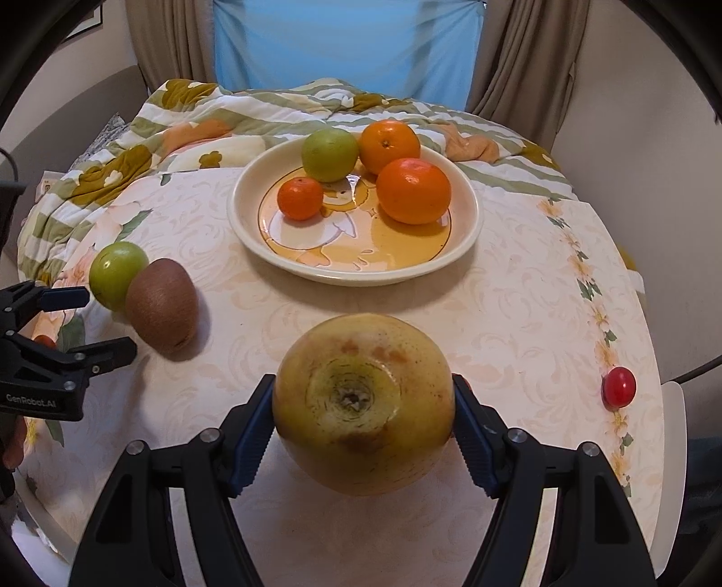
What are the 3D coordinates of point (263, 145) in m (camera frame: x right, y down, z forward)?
(-0.247, -0.407, 0.574)

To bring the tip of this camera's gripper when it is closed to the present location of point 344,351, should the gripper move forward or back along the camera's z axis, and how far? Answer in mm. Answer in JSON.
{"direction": "back", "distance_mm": 47}

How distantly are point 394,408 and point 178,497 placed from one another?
14.5cm

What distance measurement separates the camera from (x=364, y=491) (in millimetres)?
78

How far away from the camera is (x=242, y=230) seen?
16.4 centimetres

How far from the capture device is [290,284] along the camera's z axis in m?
0.185

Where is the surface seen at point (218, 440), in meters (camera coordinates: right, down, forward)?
(-0.043, 0.039, 0.067)

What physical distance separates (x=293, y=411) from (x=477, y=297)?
0.158 meters

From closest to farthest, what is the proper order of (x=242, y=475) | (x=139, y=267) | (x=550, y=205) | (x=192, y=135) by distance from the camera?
1. (x=242, y=475)
2. (x=139, y=267)
3. (x=550, y=205)
4. (x=192, y=135)

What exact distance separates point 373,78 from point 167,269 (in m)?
1.431

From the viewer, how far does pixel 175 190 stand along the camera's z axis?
0.245 meters

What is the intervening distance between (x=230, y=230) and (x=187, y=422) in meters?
0.157

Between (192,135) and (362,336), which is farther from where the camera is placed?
(192,135)

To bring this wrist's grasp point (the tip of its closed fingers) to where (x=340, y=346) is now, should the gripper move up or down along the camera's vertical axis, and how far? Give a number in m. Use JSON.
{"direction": "up", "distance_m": 0.025}

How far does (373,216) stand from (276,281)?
0.312 ft

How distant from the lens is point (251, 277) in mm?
187

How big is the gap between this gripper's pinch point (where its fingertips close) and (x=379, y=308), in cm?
6.4

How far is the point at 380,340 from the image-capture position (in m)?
0.084

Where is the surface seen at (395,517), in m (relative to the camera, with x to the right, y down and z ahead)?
(0.017, 0.110, 0.115)

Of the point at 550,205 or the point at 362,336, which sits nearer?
the point at 362,336

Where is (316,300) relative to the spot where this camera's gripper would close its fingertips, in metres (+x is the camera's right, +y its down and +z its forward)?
(-0.031, -0.042, 0.051)

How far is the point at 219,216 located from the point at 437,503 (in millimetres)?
276

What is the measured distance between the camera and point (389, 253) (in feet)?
0.650

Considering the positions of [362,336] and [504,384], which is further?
[504,384]

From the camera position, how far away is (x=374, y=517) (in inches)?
4.51

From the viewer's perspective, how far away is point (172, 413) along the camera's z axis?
0.434ft

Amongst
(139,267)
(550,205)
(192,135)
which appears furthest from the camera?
(192,135)
